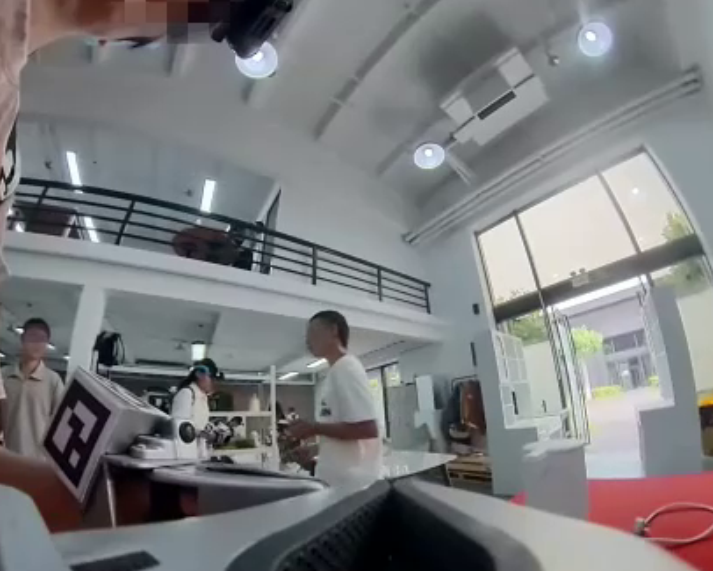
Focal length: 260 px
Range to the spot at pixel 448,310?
~4370 mm

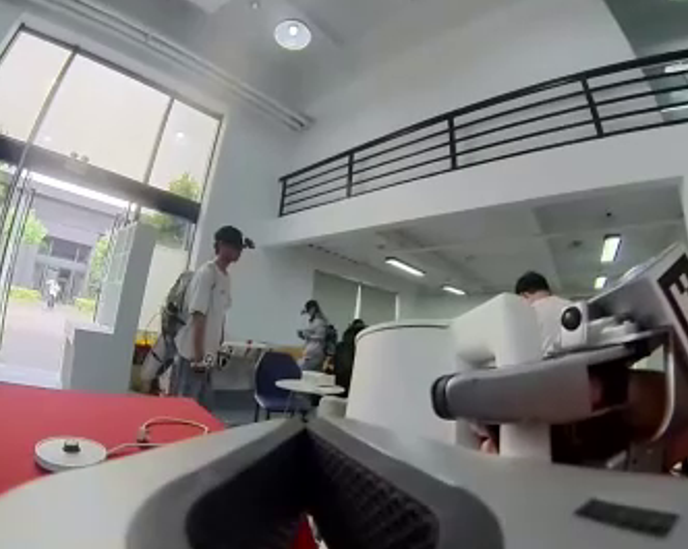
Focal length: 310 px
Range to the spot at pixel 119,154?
~3133 mm

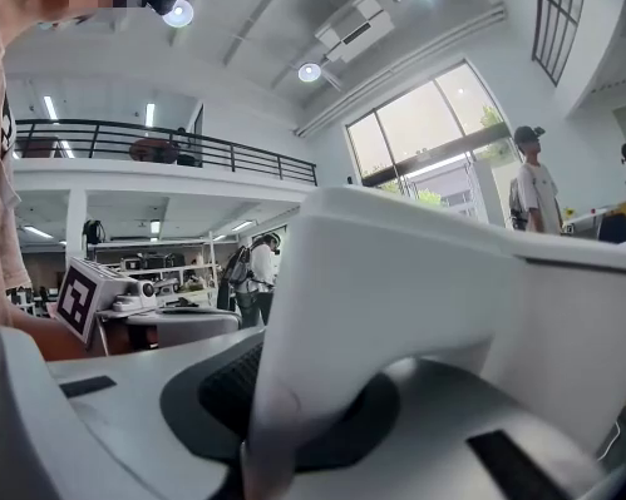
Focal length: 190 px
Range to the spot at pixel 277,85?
~3546 mm

